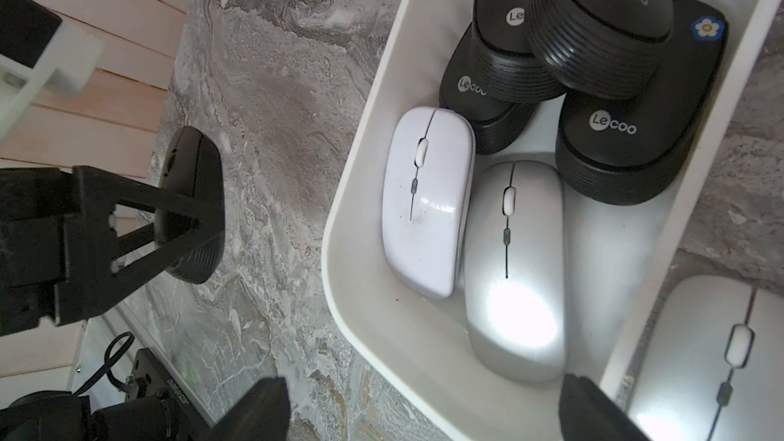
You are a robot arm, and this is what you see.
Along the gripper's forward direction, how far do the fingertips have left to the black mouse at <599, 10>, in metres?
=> 0.095 metres
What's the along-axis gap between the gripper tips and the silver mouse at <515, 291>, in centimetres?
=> 9.5 centimetres
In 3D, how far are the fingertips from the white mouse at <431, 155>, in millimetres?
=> 139 millimetres
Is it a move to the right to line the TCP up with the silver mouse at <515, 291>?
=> yes
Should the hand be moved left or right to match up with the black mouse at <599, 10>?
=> right
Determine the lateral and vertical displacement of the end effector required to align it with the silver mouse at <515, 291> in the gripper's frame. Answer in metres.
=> 0.046 metres to the right and 0.053 metres down
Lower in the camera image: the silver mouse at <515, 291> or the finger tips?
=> the finger tips
